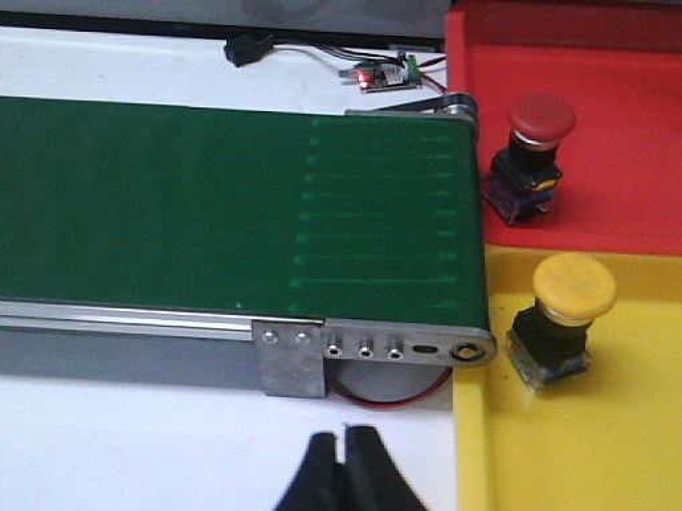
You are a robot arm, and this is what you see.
### Measure the width of the yellow button @ (575, 287) from the image.
roughly 3.6 centimetres

### Ranking the yellow tray @ (613, 483) and the shallow red plastic tray @ (661, 159) by distance from the camera, which comes out farther?
the shallow red plastic tray

### Teleop here, how wide is the red button @ (540, 115) so I can set the jaws?
roughly 3.7 centimetres

### what's the real distance the shallow red plastic tray @ (661, 159) to the red button @ (540, 115)
roughly 14.2 centimetres

